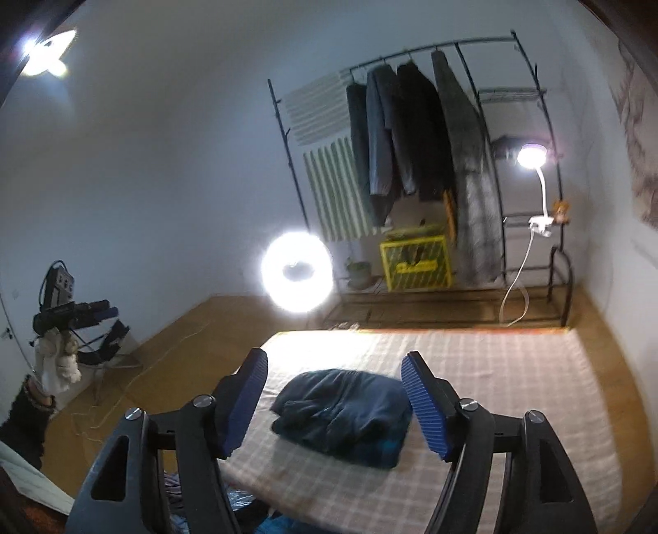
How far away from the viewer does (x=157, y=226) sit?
7.263 ft

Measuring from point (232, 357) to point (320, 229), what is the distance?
1.088m

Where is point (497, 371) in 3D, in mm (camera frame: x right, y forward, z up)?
(442, 536, -236)

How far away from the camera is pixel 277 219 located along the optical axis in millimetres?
1785

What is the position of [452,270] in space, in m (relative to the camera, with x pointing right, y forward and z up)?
(0.605, 1.169, 0.064)

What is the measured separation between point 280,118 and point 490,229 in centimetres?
138.3

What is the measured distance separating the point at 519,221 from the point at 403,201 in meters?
0.760

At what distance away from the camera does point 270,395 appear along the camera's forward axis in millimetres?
726

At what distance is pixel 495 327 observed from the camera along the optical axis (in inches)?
43.46

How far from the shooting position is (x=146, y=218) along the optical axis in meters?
2.098

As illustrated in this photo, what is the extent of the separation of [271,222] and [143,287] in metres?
1.659

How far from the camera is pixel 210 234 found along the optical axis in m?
2.408

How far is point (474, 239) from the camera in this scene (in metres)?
0.912

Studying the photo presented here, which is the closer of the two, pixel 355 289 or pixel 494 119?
pixel 494 119

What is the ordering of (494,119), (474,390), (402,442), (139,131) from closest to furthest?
(402,442) < (474,390) < (494,119) < (139,131)

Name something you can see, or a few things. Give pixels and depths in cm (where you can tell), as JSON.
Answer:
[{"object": "glowing ring light", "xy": [296, 272]}, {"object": "yellow patterned box", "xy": [417, 265], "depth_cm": 121.4}, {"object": "dark-blue garment", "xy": [345, 410], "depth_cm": 49.5}, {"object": "mattress", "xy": [513, 369], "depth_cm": 51.7}, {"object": "black metal clothes rack", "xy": [554, 145]}]

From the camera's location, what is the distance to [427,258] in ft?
3.858

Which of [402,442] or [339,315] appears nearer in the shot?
[402,442]
